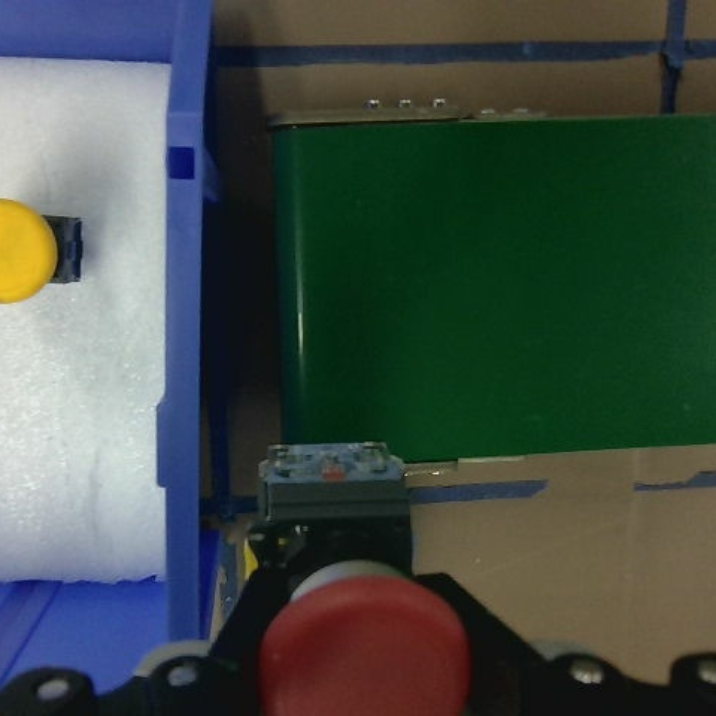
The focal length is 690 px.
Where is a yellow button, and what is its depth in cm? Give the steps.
Location: (0, 249)
Edge pixels: (2, 199), (2, 302)
Apparent span = 302 - 199 = 103 px
Physical span ≈ 4.1 cm
Distance = focal length * physical span / apparent span = 690 * 4.1 / 103 = 27.5 cm
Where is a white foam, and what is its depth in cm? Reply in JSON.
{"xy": [0, 418], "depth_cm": 31.5}
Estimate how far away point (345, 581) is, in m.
0.127
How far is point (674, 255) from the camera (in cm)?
27.9
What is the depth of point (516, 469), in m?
0.362
